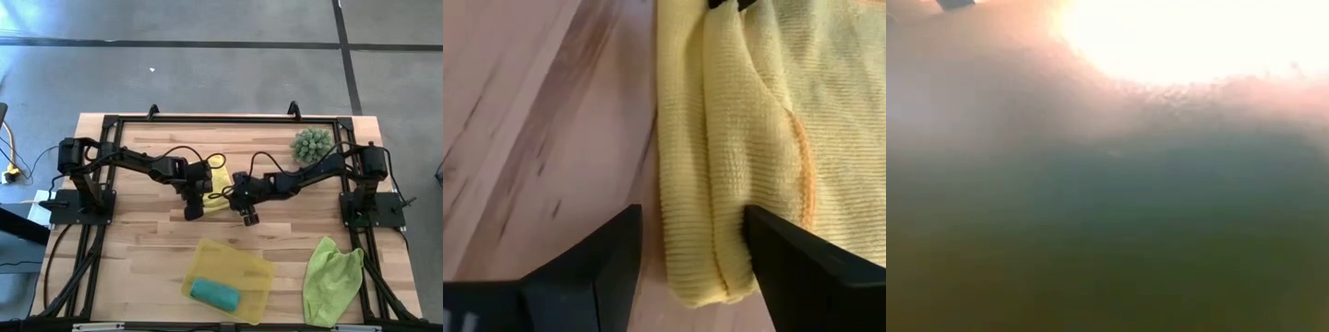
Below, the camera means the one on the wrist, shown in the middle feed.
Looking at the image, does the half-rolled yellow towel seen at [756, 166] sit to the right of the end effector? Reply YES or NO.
YES
